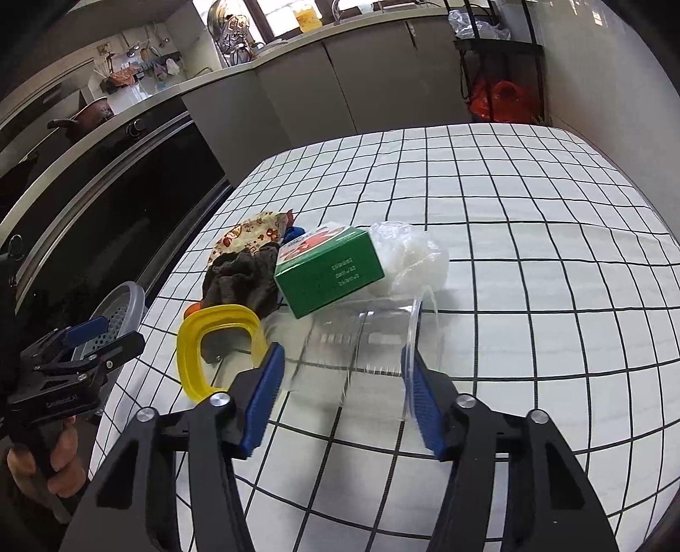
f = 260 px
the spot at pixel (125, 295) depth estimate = 15.0 inches.
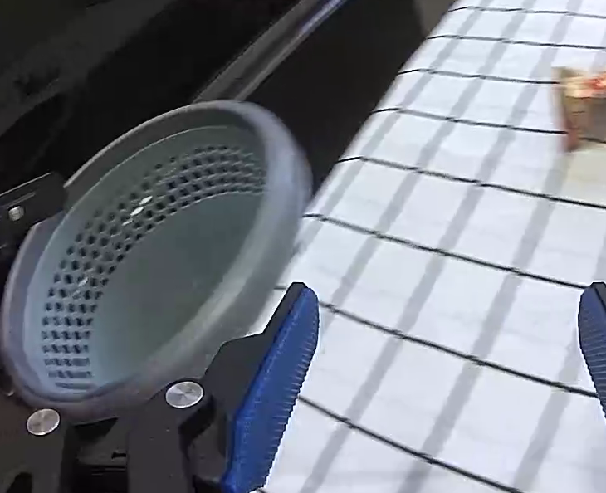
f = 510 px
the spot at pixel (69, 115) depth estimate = 19.0 inches.
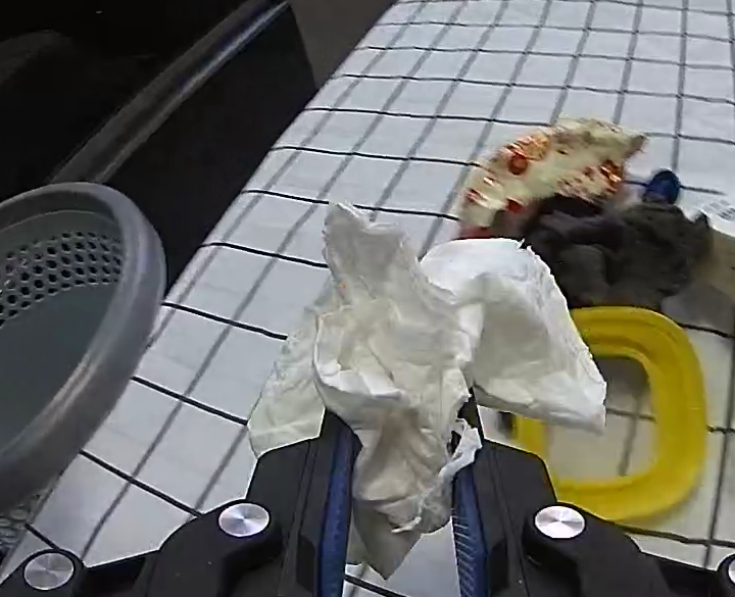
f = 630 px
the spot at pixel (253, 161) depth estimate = 35.2 inches.
